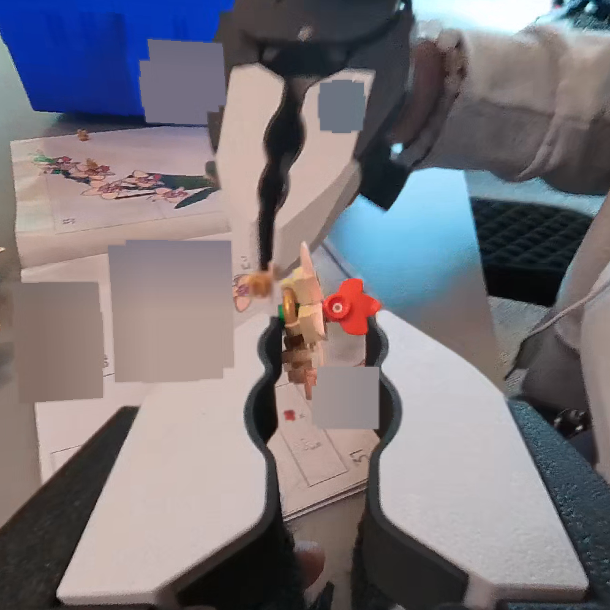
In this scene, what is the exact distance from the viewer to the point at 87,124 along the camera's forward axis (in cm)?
46.3

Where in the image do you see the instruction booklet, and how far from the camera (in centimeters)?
(92, 198), 35.7 centimeters

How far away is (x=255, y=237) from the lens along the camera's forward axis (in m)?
0.198

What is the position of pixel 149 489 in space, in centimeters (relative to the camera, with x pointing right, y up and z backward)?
(-2.4, -2.9, -7.6)

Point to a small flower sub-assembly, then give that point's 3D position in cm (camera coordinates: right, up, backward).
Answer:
(302, 318), at (0.0, -0.4, -13.1)

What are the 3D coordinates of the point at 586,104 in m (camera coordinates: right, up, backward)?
(0.157, 0.109, -0.280)

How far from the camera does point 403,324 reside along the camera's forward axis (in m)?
0.118

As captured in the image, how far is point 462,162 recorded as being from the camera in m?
0.302

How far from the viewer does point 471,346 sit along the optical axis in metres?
0.254

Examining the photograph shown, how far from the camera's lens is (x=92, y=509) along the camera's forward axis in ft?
0.239

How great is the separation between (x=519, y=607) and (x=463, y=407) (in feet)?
0.124

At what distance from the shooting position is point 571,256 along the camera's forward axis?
398 millimetres

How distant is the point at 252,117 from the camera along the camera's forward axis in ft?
0.703
